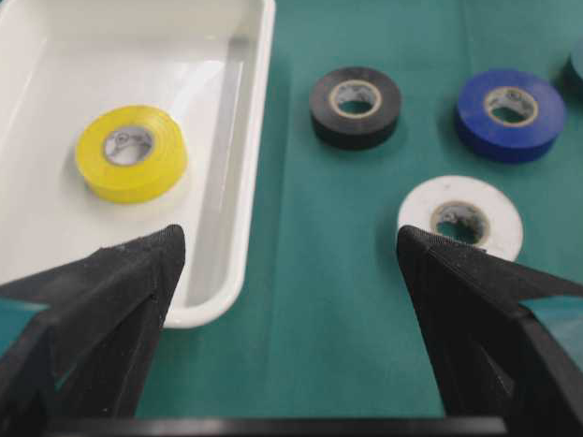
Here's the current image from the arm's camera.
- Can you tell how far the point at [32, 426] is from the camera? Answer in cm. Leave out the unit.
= 8.6
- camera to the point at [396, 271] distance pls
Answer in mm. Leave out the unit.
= 381
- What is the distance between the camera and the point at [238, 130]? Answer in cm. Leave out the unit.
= 43.6
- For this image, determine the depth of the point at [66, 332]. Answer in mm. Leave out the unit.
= 95
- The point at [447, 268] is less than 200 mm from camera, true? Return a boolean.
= True
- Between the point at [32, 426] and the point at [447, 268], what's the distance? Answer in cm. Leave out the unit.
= 8.4
